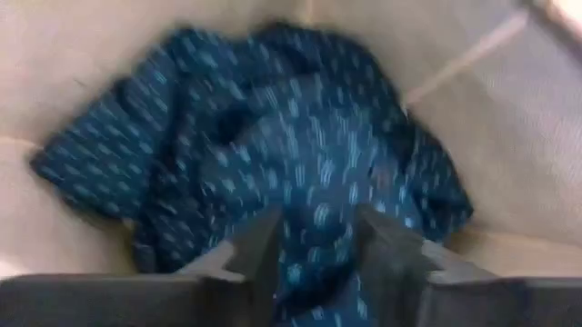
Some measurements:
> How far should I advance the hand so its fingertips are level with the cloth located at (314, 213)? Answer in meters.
0.078 m
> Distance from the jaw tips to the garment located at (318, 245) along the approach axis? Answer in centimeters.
7.2 cm
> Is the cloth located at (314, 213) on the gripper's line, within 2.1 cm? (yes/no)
no
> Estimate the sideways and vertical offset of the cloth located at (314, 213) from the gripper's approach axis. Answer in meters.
right: 0.004 m / down: 0.042 m
